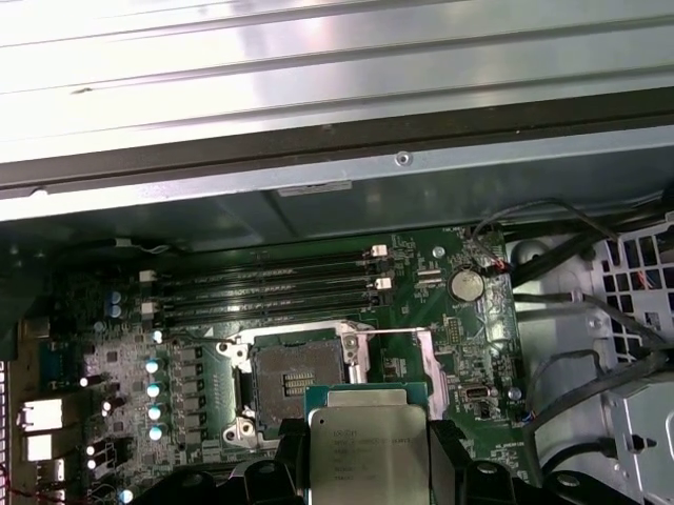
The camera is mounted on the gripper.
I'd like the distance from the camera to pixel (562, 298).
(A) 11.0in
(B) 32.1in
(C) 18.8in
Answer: A
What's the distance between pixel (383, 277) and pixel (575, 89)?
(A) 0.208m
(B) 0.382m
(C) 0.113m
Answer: A
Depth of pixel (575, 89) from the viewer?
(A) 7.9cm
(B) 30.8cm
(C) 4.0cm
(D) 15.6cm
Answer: B
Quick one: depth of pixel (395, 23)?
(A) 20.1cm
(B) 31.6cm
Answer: B
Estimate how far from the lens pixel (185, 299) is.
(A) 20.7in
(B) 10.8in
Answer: B
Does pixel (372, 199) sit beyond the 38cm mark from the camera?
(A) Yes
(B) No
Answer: B
